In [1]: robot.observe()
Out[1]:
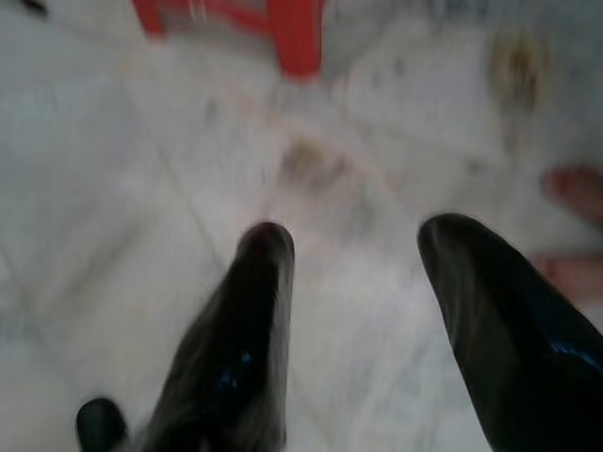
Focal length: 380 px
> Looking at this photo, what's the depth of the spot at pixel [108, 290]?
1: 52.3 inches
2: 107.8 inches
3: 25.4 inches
3
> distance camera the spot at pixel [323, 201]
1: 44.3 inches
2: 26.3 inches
2
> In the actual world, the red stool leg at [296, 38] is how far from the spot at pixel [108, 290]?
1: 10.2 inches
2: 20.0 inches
2
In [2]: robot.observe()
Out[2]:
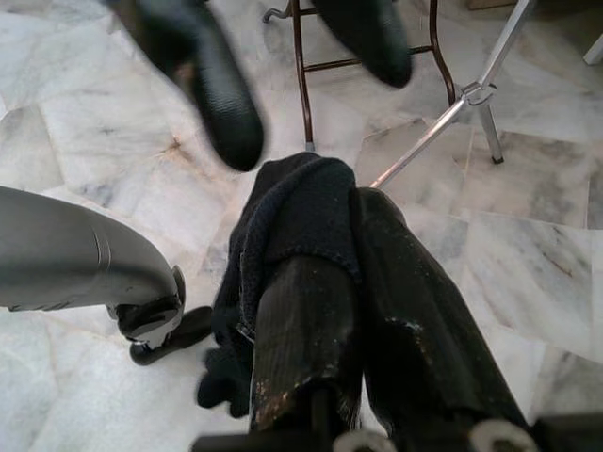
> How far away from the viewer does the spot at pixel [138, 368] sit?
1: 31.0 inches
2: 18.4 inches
1
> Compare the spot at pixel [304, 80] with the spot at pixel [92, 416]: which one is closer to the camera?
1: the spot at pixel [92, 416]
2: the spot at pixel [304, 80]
1
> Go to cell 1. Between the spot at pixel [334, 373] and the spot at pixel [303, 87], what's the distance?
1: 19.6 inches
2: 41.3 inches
1
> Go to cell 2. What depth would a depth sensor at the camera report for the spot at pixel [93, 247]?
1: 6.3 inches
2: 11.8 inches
2
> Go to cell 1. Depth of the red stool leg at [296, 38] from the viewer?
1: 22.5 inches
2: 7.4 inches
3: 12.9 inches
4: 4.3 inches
1
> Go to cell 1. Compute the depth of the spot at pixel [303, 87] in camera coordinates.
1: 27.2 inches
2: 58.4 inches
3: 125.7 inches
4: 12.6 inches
1
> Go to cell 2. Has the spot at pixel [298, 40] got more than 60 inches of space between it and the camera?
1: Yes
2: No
2
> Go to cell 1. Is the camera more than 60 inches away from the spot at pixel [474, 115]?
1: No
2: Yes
1
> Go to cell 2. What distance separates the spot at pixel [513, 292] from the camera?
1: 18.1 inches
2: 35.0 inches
2
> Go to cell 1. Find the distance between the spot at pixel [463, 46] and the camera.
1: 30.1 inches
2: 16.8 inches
1
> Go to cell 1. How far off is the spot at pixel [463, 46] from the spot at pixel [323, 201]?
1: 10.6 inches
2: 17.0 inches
2
